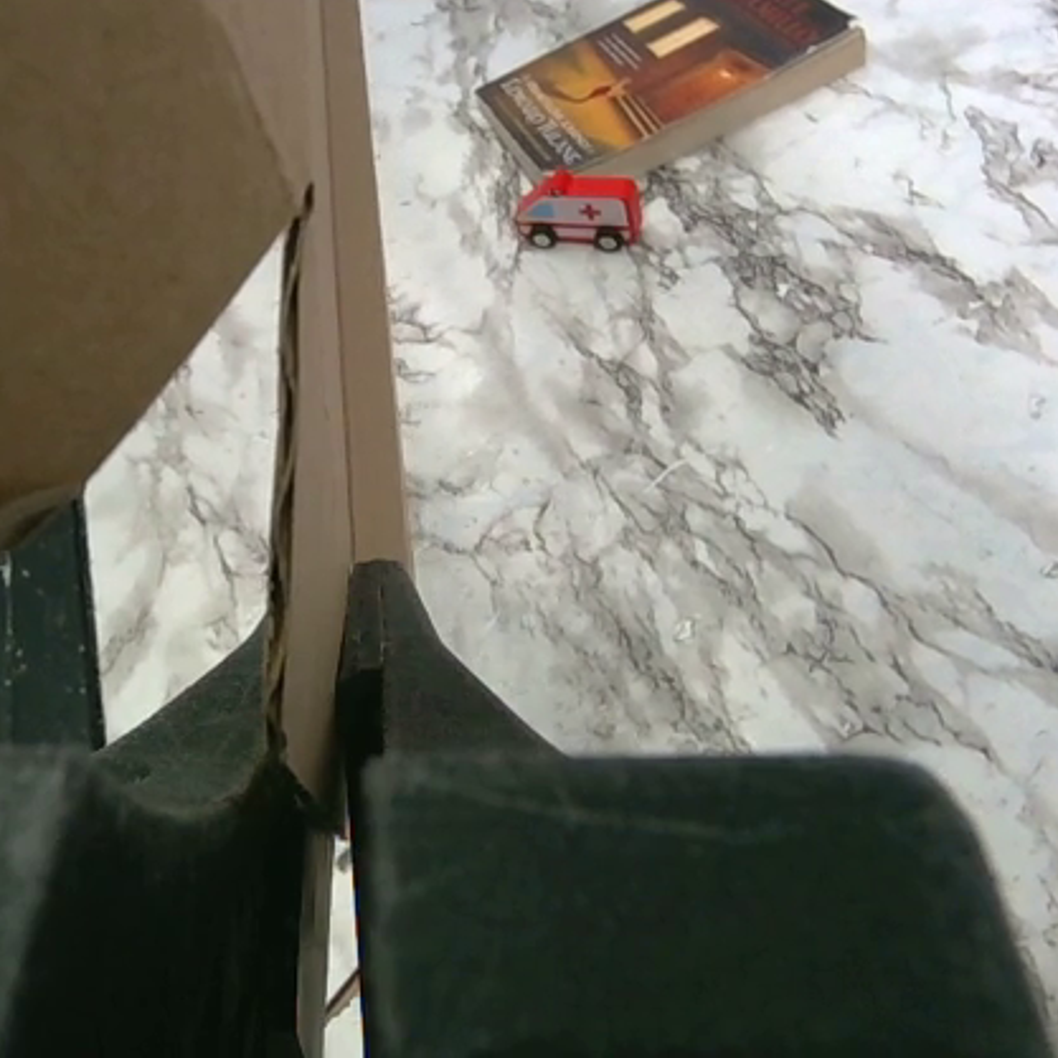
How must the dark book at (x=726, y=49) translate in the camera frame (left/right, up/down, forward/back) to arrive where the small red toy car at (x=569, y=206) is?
left by 10.1 centimeters, down by 10.4 centimeters, back by 4.3 centimeters
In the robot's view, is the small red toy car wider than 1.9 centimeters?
yep
